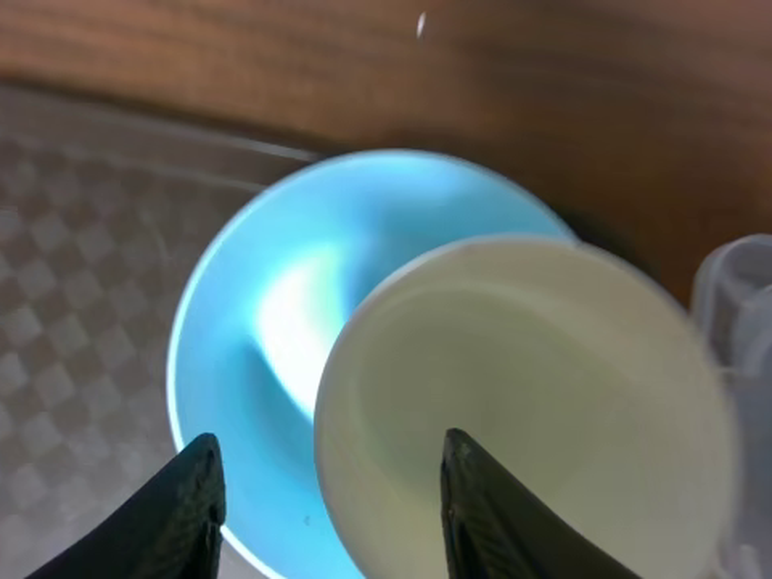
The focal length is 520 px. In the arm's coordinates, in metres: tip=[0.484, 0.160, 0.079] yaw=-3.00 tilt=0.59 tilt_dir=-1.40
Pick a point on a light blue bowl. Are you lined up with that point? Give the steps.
Light blue bowl: pixel (375, 206)
Where the gripper would land: (327, 427)
Offset right in the image: about 0.013 m
Offset up in the image: about 0.066 m
Image right, in the arm's axes = (cos(yaw), sin(yaw)) = (cos(-3.00), sin(-3.00)) = (-0.990, -0.141)
Image up, in the arm's axes = (-sin(yaw), cos(yaw)) = (0.141, -0.990)
Move = offset right * image right + offset up * image up = 0.013 * (-0.990, -0.141) + 0.066 * (0.141, -0.990) = (-0.004, -0.067) m
Target = tip + move = (0.484, 0.160) + (-0.004, -0.067) = (0.480, 0.093) m
Distance to move = sqrt((-0.004)^2 + (-0.067)^2) = 0.067 m
Lined up (within 0.02 m)? 0.067 >= 0.02, so no
